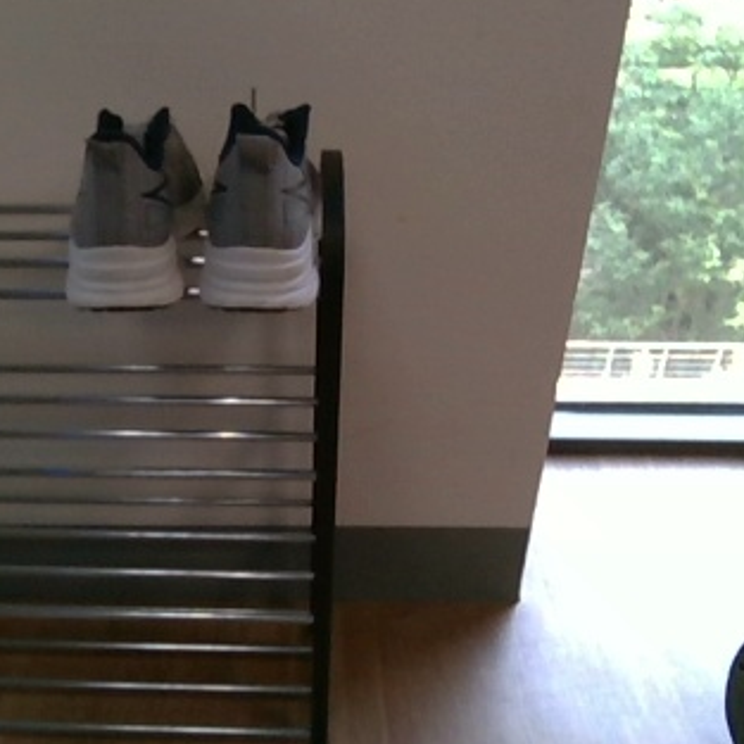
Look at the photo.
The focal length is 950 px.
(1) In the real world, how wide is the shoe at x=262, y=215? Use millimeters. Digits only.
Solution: 76
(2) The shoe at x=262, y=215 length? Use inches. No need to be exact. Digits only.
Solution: 5
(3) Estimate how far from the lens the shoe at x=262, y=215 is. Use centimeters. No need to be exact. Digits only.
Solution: 65
